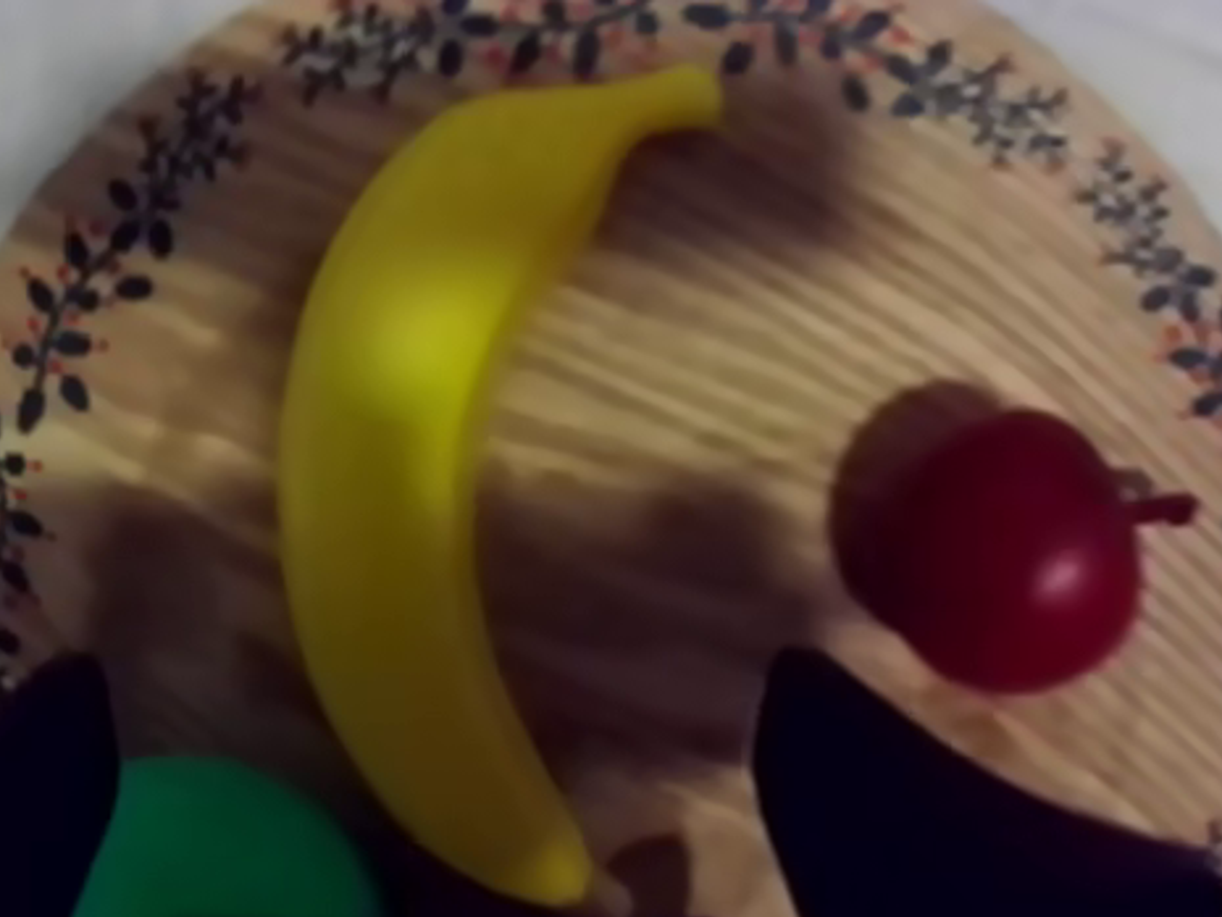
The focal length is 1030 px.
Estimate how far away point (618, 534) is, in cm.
18.4
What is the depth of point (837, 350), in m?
0.177
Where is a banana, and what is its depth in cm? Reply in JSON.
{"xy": [474, 216], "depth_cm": 14.9}
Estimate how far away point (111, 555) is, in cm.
18.6
